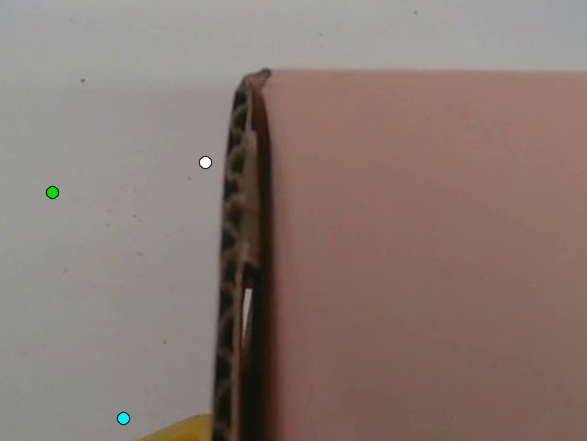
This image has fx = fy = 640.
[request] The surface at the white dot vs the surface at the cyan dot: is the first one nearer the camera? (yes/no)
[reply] no
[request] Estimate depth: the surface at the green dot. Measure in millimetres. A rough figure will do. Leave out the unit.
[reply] 234
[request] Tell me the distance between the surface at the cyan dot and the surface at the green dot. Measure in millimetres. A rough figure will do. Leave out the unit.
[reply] 90
